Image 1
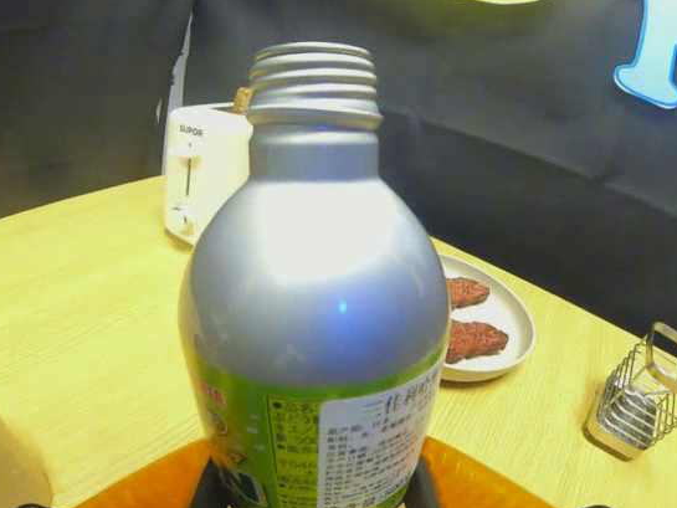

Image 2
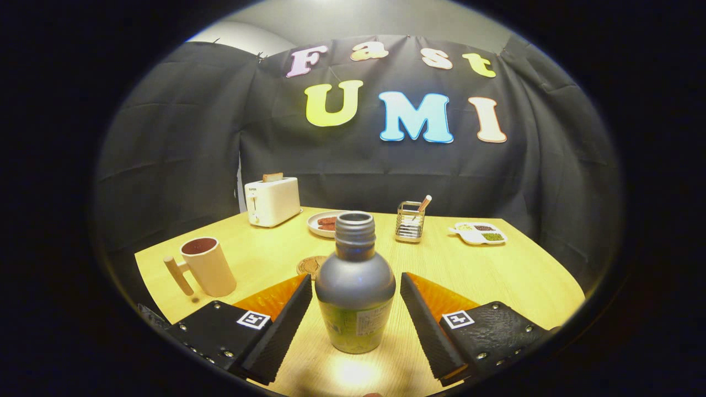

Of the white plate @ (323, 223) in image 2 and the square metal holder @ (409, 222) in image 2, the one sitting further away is the white plate.
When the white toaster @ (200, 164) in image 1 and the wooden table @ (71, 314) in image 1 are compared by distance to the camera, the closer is the wooden table.
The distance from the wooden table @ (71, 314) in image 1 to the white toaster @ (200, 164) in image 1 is 22.1cm.
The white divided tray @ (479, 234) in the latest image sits 43.3cm from the camera.
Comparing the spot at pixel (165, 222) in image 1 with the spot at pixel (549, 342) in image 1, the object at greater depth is the spot at pixel (165, 222) in image 1.
